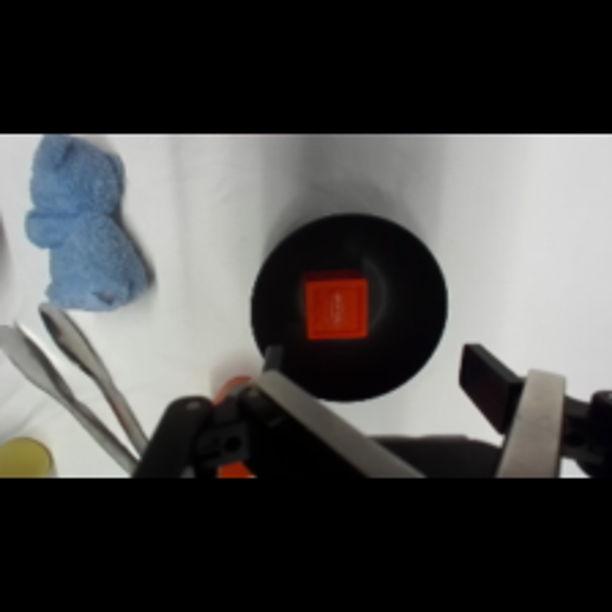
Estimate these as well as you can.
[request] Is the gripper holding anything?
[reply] No, the gripper's jaws are open and don't appear to be holding anything.
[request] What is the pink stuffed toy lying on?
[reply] It's blue, and it's on a white surface.
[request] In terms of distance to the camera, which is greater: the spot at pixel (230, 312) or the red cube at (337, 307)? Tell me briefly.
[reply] The spot at pixel (230, 312) lies farther out.
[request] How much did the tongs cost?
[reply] The photo can't tell us that.
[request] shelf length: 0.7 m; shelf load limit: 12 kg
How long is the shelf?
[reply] 0.7 m
